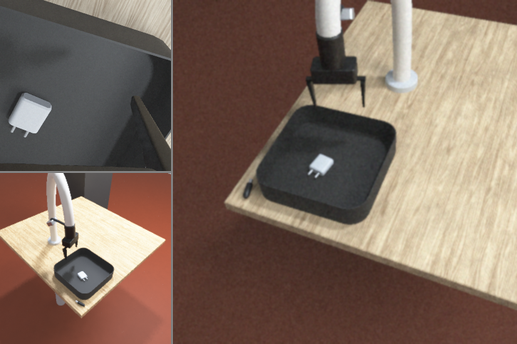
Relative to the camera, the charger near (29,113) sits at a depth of 31 cm.
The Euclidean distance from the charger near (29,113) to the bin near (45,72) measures 6 cm.
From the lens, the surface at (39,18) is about 21 cm away.
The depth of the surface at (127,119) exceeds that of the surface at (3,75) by 5 cm.
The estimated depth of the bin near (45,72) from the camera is 30 cm.
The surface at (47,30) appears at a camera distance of 27 cm.
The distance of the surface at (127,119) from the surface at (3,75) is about 17 cm.
